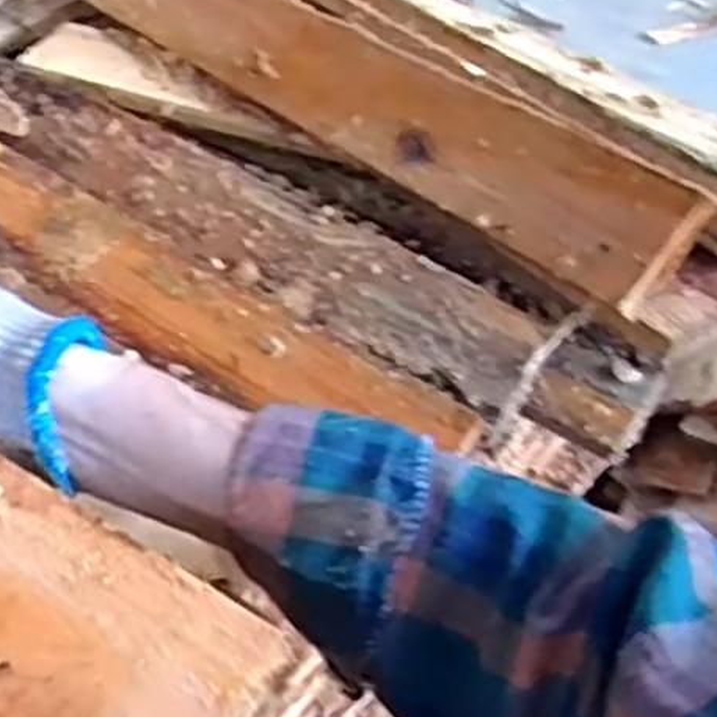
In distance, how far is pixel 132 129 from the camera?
64.6cm

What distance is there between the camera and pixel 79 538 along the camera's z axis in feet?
1.00

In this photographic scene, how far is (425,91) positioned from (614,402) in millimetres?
214

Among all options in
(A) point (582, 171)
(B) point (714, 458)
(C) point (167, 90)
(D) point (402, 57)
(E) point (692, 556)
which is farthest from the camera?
(B) point (714, 458)

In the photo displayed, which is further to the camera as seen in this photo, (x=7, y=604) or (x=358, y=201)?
(x=358, y=201)

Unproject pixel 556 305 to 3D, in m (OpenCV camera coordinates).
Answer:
(0.112, -0.032, 0.592)

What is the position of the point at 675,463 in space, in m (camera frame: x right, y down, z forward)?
(0.360, 0.118, 1.230)

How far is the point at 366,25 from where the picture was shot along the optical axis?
67.1 centimetres

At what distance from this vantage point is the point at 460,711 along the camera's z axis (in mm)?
340

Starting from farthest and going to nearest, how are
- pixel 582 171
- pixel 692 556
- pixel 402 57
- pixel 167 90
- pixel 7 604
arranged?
1. pixel 167 90
2. pixel 402 57
3. pixel 582 171
4. pixel 692 556
5. pixel 7 604

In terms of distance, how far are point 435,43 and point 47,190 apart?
27.1 centimetres

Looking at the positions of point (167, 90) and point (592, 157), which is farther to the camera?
point (167, 90)

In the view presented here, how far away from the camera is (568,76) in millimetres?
749

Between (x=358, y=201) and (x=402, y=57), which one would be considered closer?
(x=402, y=57)

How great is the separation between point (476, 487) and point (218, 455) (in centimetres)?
8.8

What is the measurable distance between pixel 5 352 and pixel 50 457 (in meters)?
0.04

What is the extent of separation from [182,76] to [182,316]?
9.49 inches

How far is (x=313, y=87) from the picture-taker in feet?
2.12

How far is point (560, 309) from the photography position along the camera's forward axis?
591 millimetres

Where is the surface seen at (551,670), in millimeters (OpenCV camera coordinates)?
(58, 96, 329)

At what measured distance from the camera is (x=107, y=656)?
10.94 inches

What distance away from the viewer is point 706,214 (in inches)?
20.90

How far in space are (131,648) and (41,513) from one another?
0.06 m
